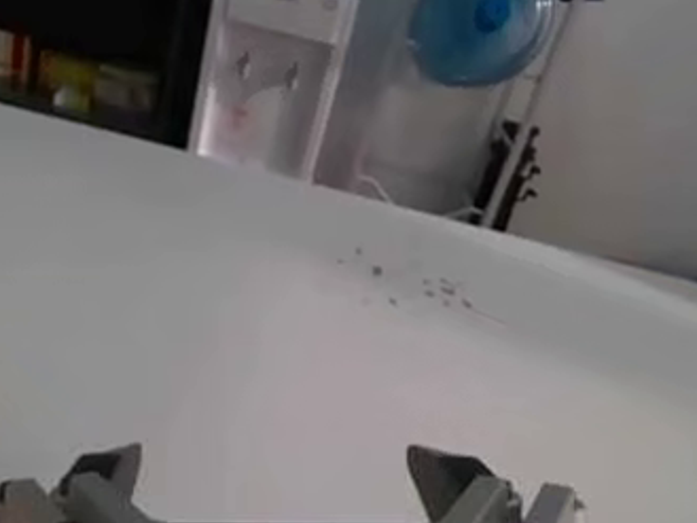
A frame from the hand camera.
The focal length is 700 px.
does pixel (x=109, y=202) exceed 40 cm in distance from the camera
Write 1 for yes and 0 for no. 1
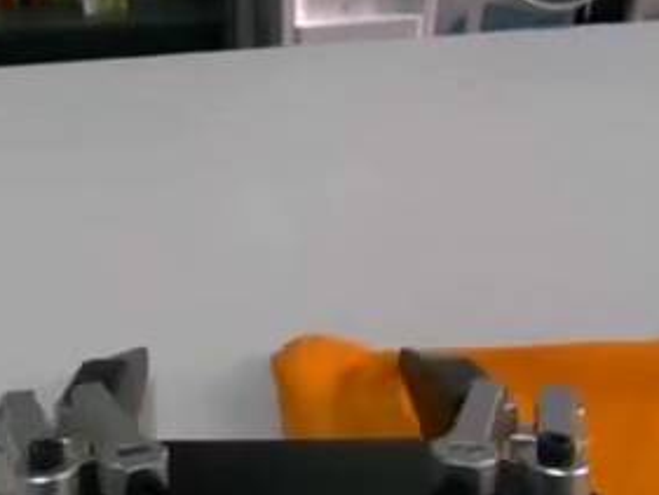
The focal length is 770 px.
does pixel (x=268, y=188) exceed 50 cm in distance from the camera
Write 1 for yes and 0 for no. 0
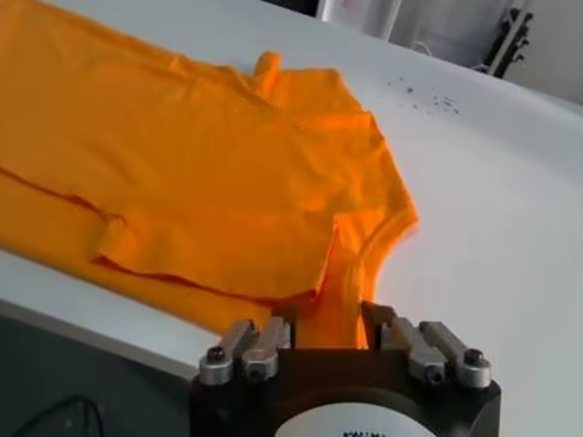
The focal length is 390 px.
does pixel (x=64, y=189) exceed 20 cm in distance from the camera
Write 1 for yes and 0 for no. 1
